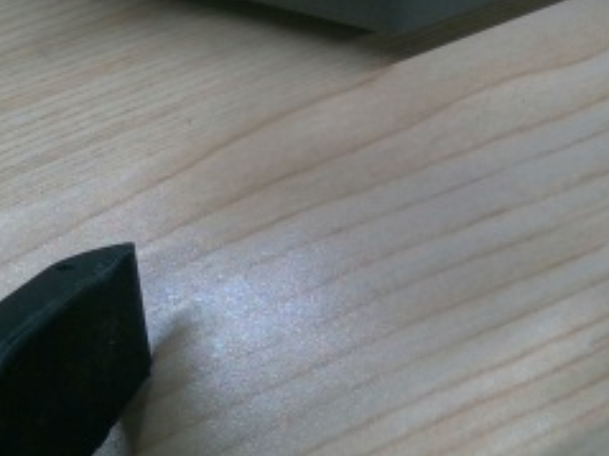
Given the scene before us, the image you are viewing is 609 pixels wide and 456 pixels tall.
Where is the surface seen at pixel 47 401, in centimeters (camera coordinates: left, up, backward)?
(3.0, -2.0, -6.8)

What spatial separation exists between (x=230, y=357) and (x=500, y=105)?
3.27 inches

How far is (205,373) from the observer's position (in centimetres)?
10.4

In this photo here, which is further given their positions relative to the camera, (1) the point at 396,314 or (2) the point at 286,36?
(2) the point at 286,36

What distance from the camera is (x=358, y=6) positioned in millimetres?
119

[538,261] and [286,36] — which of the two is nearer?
[538,261]

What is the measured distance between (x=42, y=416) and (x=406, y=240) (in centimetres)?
7.2

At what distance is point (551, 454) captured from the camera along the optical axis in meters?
0.092

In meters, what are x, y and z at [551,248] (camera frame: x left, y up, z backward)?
(-0.051, -0.004, -0.109)

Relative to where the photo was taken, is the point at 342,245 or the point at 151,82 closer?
the point at 342,245

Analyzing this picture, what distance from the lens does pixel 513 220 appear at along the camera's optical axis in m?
0.113

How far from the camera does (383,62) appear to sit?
136 mm

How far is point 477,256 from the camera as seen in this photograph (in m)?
0.110

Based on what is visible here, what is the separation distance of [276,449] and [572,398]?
0.176ft

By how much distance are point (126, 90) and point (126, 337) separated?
75mm

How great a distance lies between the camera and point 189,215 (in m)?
0.120

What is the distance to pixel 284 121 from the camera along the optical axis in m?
0.130

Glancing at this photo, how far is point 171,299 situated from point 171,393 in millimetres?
18

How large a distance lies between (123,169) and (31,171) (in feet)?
0.068

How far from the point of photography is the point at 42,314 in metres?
0.067

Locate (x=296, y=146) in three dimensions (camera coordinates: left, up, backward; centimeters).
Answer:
(0.1, 1.8, -12.6)
